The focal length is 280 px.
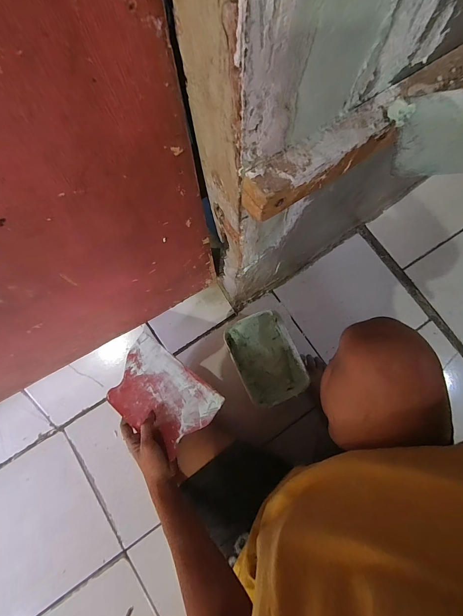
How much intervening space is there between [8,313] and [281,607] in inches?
15.88

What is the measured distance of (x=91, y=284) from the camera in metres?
0.380

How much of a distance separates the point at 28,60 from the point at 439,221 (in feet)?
2.859

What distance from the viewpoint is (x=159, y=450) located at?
0.493 meters

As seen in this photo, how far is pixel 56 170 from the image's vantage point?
0.688 ft

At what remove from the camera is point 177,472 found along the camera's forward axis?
1.618 ft

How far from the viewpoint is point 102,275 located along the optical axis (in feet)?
1.239

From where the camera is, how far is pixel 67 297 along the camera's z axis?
1.237 ft

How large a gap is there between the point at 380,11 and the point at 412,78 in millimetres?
108

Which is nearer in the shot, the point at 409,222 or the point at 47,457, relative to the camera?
the point at 47,457

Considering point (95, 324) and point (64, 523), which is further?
point (64, 523)

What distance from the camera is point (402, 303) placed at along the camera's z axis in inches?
29.40

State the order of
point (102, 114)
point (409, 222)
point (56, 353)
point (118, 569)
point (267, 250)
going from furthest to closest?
point (409, 222)
point (118, 569)
point (56, 353)
point (267, 250)
point (102, 114)

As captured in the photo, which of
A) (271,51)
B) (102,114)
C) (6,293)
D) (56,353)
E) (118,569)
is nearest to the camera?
(271,51)

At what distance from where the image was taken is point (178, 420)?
50.2cm

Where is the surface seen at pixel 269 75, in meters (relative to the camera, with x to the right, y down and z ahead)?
(0.020, -0.123, 0.146)

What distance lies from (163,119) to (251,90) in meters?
0.099

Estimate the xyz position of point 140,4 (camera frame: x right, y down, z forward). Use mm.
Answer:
(-49, -162, 149)

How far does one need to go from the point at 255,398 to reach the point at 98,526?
0.442 meters

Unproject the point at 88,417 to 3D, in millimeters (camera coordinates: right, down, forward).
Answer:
(-341, 260, 683)

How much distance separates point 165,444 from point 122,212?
0.400 meters

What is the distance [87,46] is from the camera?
0.153 m

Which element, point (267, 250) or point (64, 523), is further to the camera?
point (64, 523)
